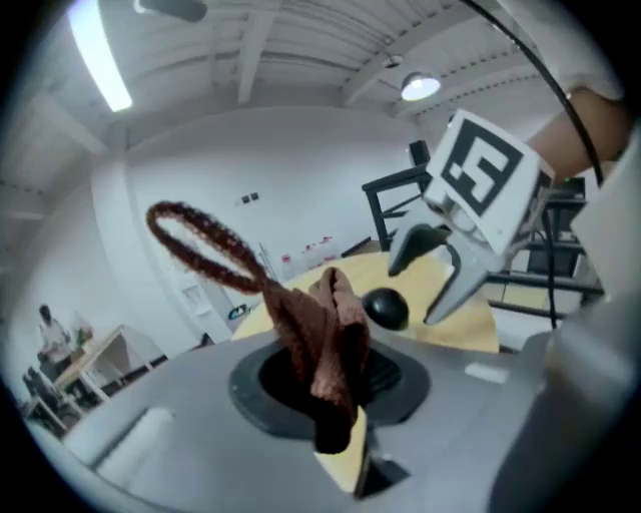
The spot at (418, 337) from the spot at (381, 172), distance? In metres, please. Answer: 3.255 metres
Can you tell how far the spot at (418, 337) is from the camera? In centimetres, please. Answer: 20.3 centimetres
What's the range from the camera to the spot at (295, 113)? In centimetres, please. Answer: 182.5 centimetres
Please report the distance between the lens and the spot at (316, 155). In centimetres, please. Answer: 207.4 centimetres
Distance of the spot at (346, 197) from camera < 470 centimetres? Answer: yes
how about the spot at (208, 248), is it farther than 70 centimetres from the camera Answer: yes
